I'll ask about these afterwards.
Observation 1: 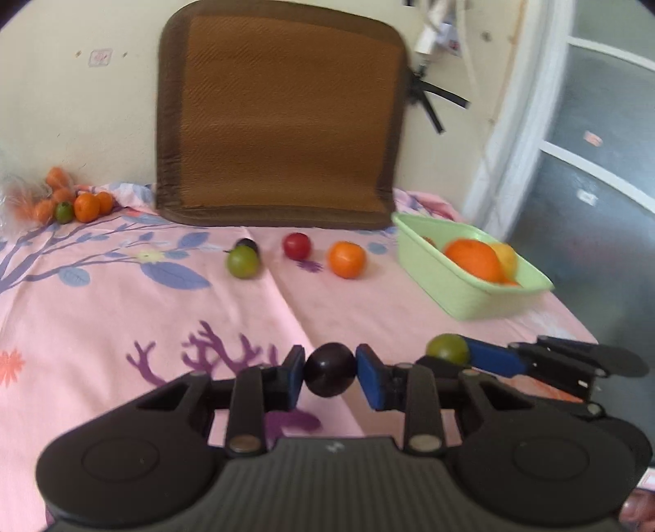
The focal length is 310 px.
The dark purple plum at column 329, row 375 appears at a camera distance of 5 inches.
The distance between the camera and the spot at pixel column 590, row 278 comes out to 16 inches.
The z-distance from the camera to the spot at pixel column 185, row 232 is 12 inches.
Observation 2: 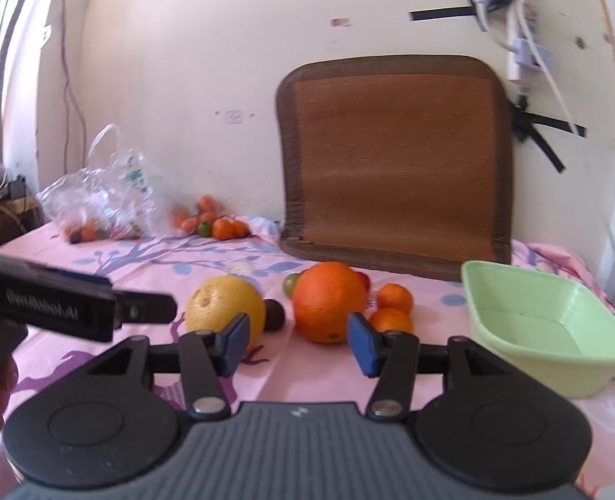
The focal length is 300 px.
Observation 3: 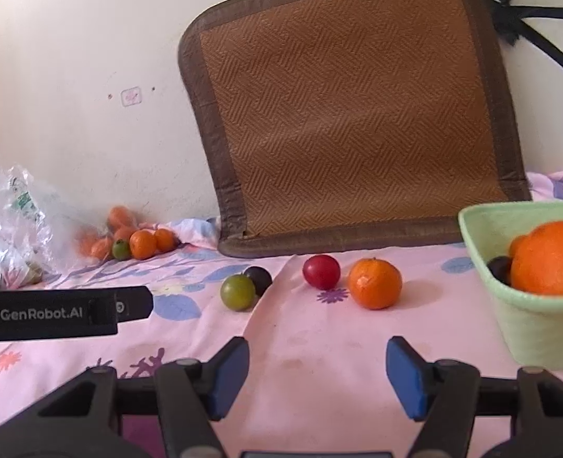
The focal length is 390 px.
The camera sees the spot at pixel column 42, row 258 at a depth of 18 inches.
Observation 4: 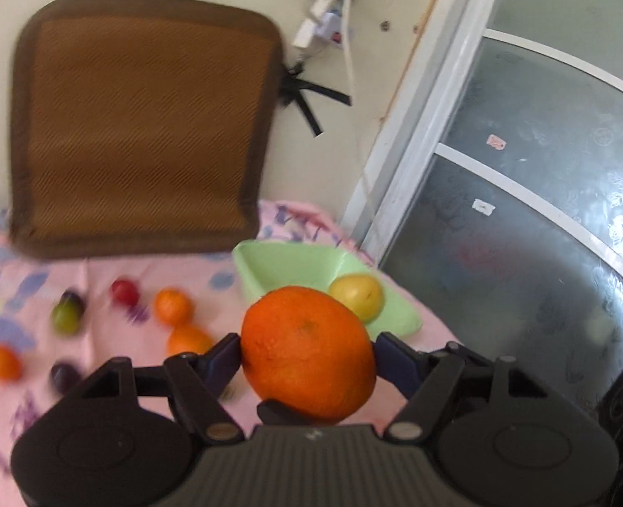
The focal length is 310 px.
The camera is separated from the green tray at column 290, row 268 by 15 inches.
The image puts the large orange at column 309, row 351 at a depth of 4 inches.
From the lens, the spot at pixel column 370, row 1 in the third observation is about 15 inches away.
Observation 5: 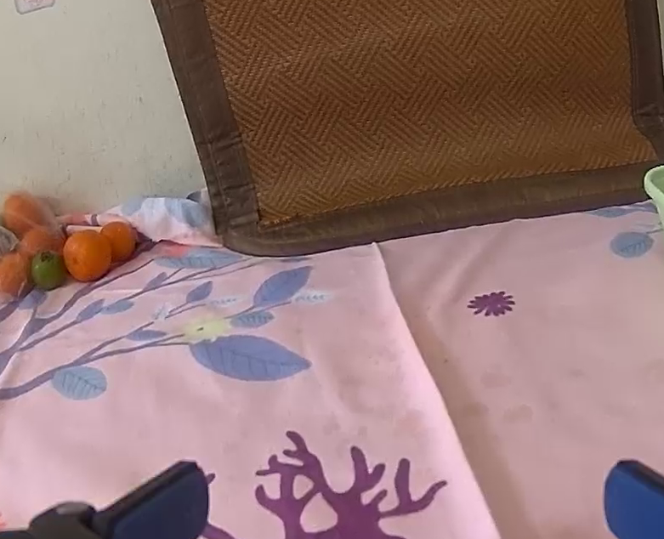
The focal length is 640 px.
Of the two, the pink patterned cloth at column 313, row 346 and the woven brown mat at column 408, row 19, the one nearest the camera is the pink patterned cloth.
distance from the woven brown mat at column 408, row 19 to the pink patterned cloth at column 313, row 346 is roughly 10 inches
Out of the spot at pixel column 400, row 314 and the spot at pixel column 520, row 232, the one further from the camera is the spot at pixel column 520, row 232.
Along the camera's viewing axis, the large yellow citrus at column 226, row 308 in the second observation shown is 8 inches out.
